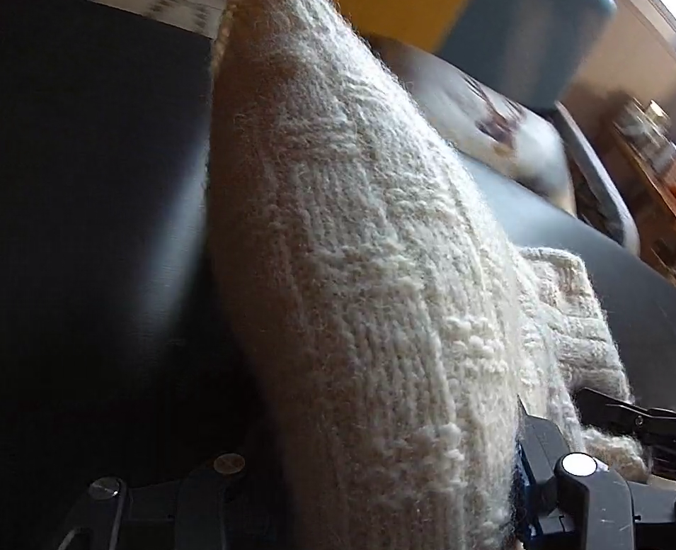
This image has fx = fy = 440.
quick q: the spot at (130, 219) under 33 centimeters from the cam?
Yes.
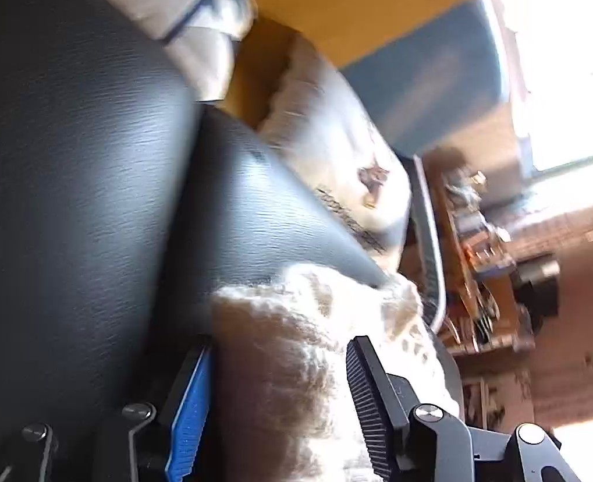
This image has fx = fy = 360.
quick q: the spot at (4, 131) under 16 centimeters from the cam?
Yes.
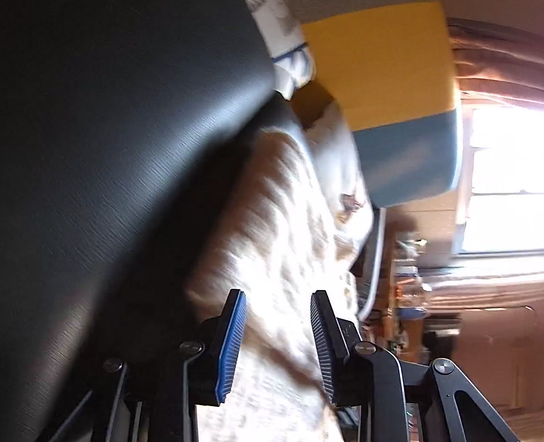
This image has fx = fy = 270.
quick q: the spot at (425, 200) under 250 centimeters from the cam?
Yes.
